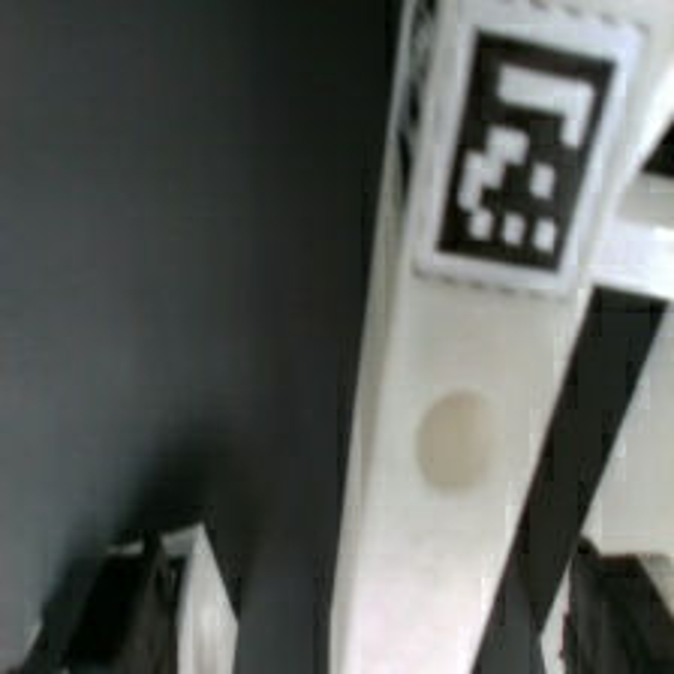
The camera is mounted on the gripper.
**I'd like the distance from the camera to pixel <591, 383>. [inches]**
4.9

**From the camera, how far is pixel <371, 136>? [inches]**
4.0

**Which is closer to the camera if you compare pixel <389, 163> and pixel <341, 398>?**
pixel <389, 163>

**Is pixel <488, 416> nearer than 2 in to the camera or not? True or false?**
False.

